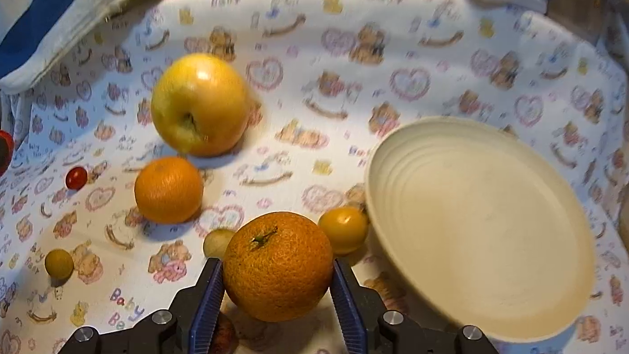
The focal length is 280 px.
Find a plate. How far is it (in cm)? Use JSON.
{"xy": [485, 229], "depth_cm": 14.7}
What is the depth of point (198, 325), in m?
0.075
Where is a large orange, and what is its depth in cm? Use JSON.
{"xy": [278, 260], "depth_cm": 10.1}
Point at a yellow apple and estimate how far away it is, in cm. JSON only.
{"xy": [201, 102], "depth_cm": 19.5}
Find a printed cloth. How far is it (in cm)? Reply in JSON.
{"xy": [345, 57], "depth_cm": 20.8}
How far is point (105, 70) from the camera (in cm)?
27.0
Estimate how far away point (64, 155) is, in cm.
29.6
